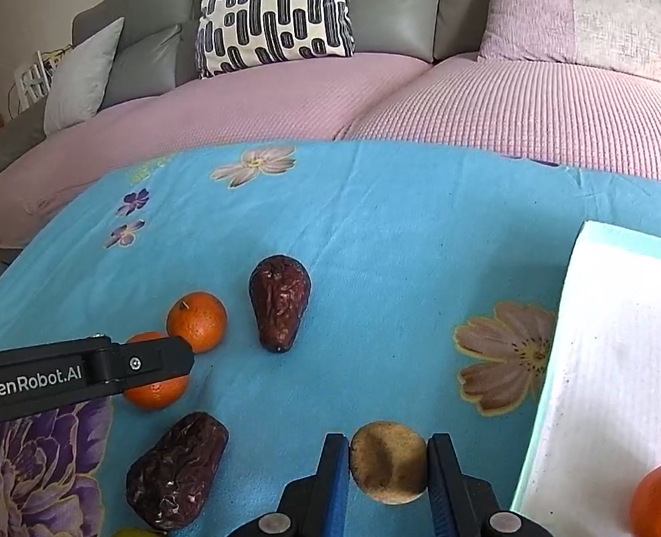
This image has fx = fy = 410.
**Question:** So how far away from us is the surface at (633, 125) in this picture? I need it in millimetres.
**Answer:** 342 mm

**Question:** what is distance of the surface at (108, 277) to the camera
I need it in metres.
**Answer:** 0.307 m

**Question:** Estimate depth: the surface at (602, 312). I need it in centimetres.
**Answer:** 17.8 cm

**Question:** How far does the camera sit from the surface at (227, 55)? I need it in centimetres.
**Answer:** 82.6 cm

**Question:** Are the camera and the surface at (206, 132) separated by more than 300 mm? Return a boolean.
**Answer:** True

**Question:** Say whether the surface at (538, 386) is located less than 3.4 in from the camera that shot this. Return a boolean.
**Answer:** False

